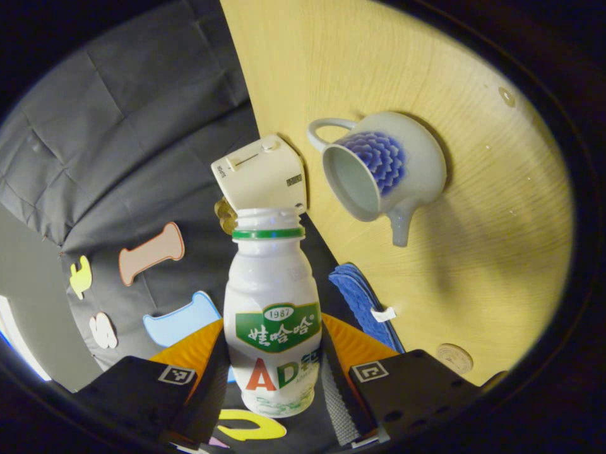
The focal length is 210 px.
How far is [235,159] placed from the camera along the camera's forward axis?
0.322m

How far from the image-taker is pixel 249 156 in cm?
32.4

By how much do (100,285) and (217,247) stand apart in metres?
0.601

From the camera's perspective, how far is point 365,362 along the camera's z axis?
0.244 ft

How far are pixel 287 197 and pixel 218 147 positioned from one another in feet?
0.937

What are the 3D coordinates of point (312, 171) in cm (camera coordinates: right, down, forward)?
(2.0, -11.3, 35.4)

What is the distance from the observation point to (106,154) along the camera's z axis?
1.265 feet

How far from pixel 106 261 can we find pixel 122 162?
45.6cm

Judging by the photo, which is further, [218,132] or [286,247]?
[218,132]

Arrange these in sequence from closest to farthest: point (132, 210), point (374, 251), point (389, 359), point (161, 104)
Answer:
1. point (389, 359)
2. point (374, 251)
3. point (161, 104)
4. point (132, 210)

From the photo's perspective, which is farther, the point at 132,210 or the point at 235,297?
the point at 132,210

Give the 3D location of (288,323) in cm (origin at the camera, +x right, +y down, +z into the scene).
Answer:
(-0.5, 5.2, 8.5)

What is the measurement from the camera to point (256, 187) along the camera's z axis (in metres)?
0.341

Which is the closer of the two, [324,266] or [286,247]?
[286,247]

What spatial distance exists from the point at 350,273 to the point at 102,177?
2.788ft

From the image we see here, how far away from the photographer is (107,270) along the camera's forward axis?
487 mm

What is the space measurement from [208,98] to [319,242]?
617 millimetres

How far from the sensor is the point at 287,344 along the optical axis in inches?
3.32

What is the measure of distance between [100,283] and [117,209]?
14.24 inches

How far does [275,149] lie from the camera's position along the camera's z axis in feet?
1.076

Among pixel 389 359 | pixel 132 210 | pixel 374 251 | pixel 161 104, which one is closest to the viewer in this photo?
pixel 389 359

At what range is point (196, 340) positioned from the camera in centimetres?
8.4

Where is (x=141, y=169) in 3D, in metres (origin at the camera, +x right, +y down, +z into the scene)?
(-0.511, -0.223, 0.475)
